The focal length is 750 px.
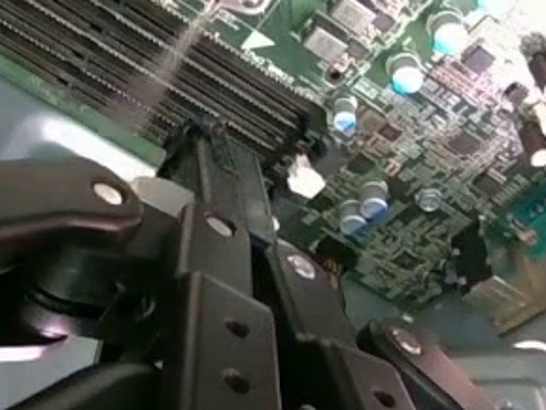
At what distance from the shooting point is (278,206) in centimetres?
22.3

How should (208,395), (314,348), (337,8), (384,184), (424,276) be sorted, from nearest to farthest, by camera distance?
(208,395), (314,348), (337,8), (384,184), (424,276)

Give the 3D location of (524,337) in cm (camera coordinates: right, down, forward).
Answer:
(7.2, 3.8, 22.9)

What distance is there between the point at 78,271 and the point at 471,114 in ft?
0.480

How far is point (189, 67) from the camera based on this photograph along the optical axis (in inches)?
8.30

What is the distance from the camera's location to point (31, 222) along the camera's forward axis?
0.318 ft

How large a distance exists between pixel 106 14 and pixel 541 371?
150 mm

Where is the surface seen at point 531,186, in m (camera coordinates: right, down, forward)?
(0.076, -0.006, 0.237)

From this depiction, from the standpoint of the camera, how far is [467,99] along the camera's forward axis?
219 mm

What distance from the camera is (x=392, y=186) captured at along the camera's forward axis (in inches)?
9.43

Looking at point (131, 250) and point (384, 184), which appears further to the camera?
point (384, 184)

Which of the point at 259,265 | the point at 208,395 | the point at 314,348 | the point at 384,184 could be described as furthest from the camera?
the point at 384,184

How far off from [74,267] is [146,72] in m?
0.115

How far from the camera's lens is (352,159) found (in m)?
0.233

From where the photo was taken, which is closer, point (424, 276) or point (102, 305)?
point (102, 305)

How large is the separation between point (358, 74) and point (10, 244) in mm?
139

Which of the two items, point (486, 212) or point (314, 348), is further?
point (486, 212)

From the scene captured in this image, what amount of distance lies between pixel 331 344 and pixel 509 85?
0.134 metres

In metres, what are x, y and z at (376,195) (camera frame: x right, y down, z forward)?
(0.030, -0.003, 0.233)

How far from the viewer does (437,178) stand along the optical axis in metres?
0.237

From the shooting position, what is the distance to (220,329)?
9.2cm

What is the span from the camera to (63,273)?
0.348 ft

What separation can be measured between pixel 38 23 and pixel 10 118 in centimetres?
2.9
